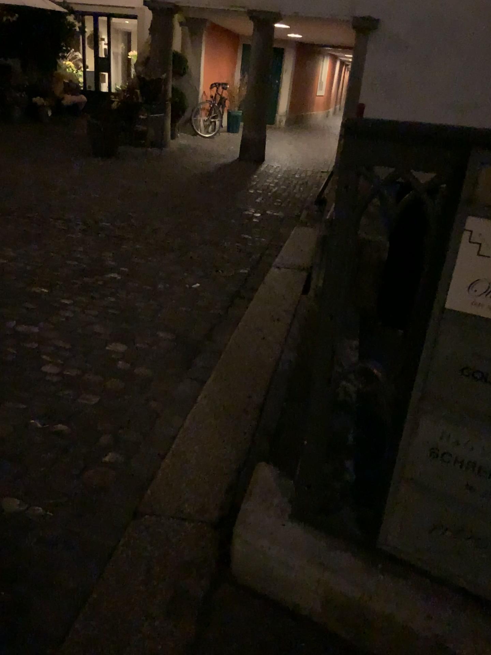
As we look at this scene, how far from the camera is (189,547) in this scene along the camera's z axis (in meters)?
1.59

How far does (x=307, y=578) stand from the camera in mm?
1343

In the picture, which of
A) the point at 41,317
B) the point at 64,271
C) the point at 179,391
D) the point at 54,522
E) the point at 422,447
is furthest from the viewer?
the point at 64,271

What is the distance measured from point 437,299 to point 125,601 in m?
1.09

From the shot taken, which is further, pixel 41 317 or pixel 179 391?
pixel 41 317

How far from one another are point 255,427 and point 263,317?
3.77ft

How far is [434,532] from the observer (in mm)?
1214

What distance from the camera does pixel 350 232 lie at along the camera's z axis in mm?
1198

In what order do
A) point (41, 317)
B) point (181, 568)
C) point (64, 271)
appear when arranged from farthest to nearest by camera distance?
point (64, 271), point (41, 317), point (181, 568)

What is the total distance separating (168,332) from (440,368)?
83.2 inches

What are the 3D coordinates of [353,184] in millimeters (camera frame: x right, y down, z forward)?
(227, -285, 1137)

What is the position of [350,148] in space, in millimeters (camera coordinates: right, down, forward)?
(211, -342, 1081)

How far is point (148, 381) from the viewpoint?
253 centimetres

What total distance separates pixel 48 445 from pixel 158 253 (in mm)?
2511

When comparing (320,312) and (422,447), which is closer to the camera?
(422,447)

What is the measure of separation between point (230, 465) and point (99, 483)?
46cm

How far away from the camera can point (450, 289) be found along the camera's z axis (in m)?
1.03

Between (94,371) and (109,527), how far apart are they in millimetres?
984

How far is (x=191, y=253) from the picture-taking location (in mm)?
4473

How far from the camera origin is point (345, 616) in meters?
1.33

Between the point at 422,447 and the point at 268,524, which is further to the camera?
the point at 268,524

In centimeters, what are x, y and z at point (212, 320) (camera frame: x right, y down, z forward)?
(-20, 0, 331)

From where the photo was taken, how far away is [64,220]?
4.81 meters
